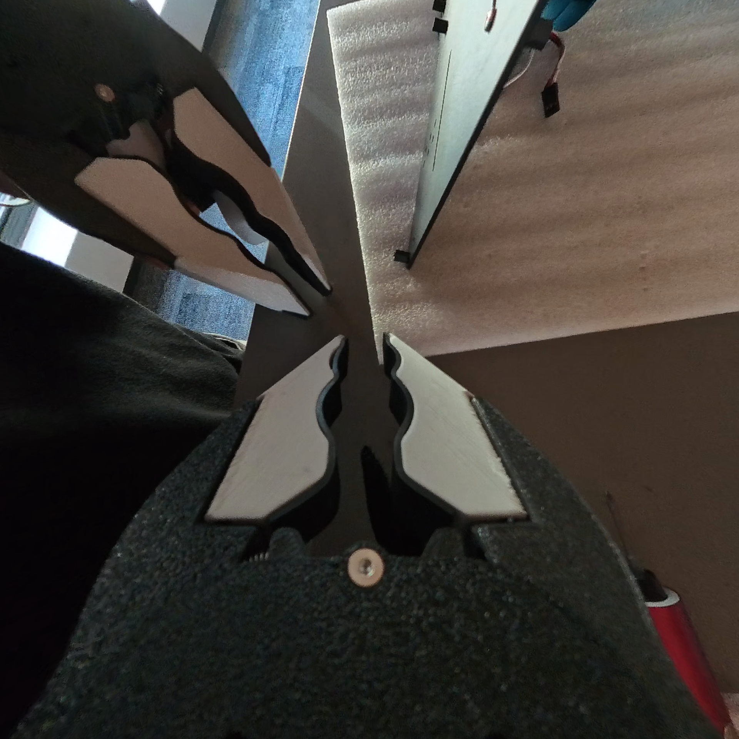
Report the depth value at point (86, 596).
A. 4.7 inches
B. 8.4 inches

A.

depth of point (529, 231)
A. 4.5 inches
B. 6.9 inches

B.

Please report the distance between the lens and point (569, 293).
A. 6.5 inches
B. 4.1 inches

A.

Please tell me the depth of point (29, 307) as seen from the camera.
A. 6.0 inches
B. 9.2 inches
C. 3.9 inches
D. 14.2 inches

A.

